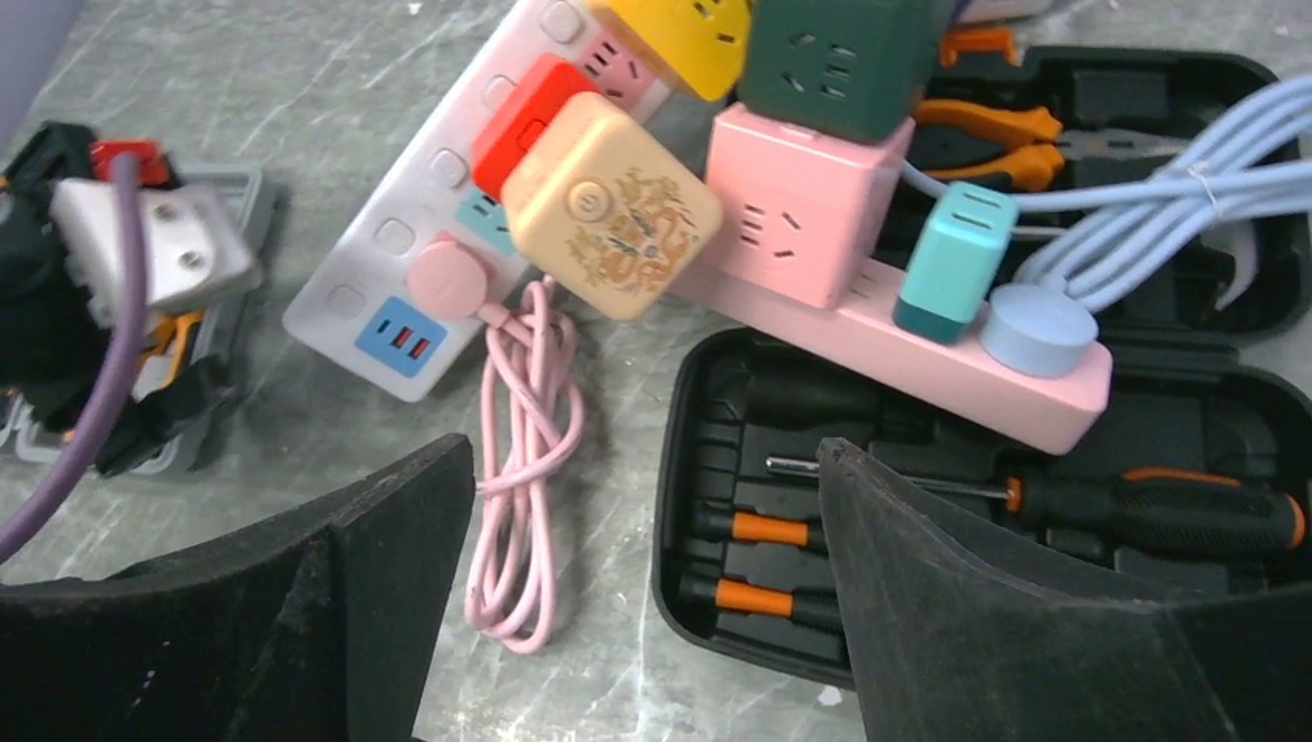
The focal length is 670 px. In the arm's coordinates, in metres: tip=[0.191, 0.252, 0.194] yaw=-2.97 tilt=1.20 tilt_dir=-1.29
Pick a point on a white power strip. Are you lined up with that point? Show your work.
White power strip: pixel (353, 317)
Where the gripper would land if lowered vertically: (748, 518)
Error right in the image: about -0.184 m
Error up in the image: about 0.096 m
Image right, in the arm's axes = (cos(yaw), sin(yaw)) = (cos(-2.97), sin(-2.97)) = (-0.985, -0.171)
Image up, in the arm's axes = (-sin(yaw), cos(yaw)) = (0.171, -0.985)
Move = error right * image right + error up * image up = -0.184 * (-0.985, -0.171) + 0.096 * (0.171, -0.985) = (0.198, -0.063) m
Goal = tip + move = (0.191, 0.252) + (0.198, -0.063) = (0.389, 0.189) m
Distance to move = sqrt(0.198^2 + (-0.063)^2) = 0.208 m
Lined up (within 0.02 m)? 0.208 >= 0.02, so no
